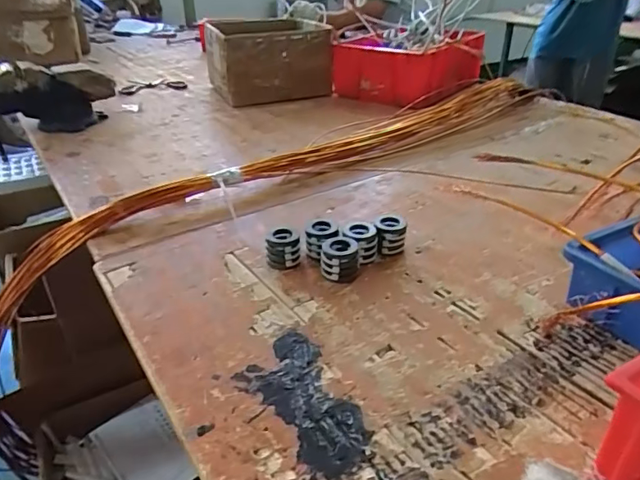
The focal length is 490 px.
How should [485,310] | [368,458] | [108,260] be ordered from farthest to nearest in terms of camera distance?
[108,260] → [485,310] → [368,458]

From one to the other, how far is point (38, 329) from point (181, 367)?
0.624m

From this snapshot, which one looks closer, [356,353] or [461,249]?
[356,353]

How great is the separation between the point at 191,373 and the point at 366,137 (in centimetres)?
69.2

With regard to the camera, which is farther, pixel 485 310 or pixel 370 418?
pixel 485 310

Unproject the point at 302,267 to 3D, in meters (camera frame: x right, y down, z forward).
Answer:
(-0.023, 0.037, 0.670)

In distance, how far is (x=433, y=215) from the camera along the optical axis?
0.817 meters

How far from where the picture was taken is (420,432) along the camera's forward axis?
17.31 inches

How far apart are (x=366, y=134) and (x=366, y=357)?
0.651 meters

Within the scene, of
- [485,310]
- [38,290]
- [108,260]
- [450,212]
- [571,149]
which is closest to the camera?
[485,310]

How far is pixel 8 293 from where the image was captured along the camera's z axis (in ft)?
2.547

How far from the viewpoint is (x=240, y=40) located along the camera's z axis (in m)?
1.327

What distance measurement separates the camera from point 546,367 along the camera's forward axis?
51.3cm

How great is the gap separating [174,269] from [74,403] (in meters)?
0.546

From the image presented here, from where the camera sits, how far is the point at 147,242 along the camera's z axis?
2.453 feet

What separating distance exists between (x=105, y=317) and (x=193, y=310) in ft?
1.628

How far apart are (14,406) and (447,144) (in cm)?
106.5

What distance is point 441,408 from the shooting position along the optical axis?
1.514 ft

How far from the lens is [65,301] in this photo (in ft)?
3.173

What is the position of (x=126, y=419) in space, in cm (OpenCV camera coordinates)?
(-41.0, 38.2, 104.4)

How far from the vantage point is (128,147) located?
3.779ft

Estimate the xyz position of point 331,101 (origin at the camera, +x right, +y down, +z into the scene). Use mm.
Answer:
(34, -414, 1475)

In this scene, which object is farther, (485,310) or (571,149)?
(571,149)
